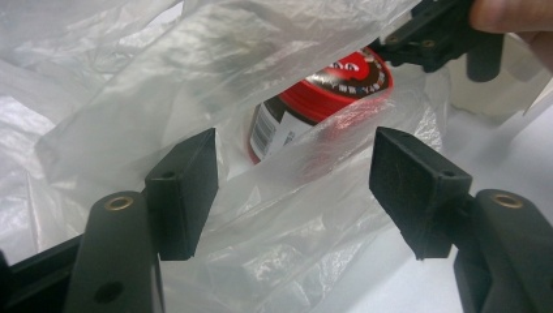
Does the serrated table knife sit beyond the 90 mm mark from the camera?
This photo doesn't show any serrated table knife.
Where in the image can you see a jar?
(307, 111)
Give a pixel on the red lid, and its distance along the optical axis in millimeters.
(339, 81), 134 mm
